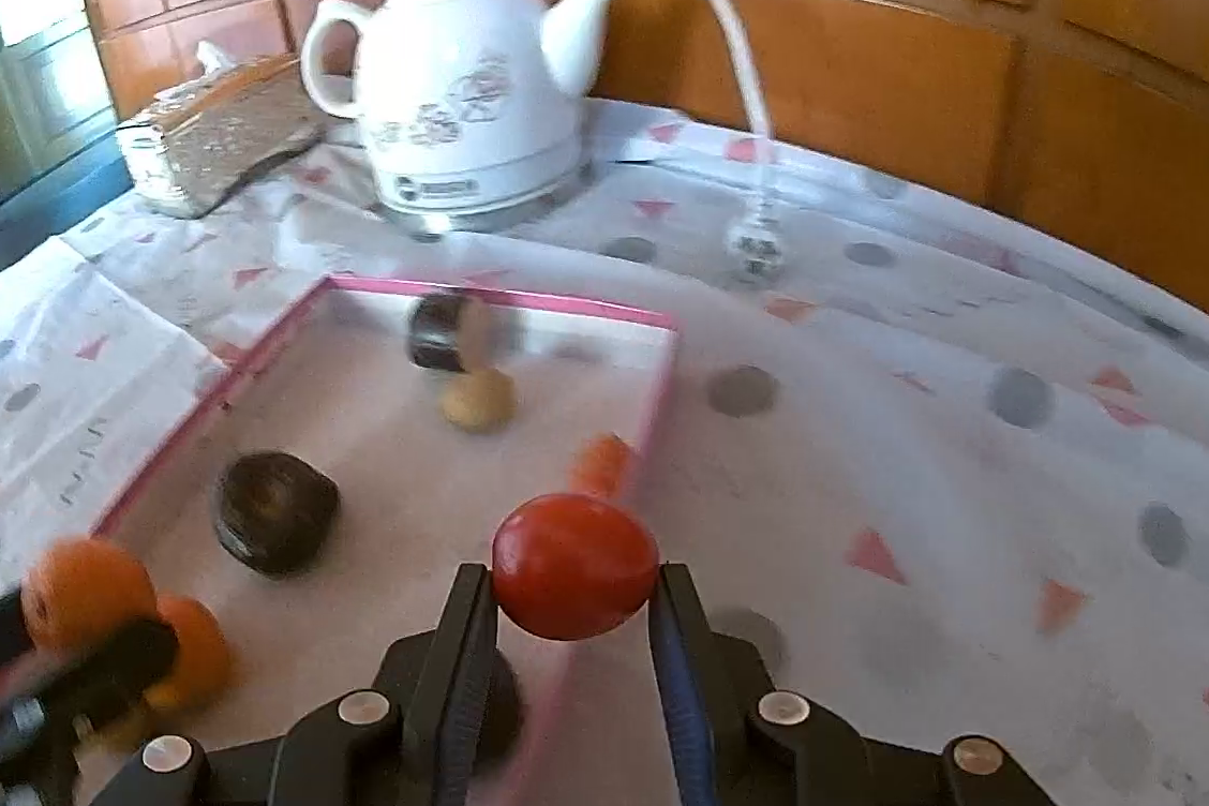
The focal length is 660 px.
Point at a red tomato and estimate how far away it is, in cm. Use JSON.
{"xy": [575, 565], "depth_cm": 10.5}
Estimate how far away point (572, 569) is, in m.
0.10
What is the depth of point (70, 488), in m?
0.26
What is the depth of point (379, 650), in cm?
19.6
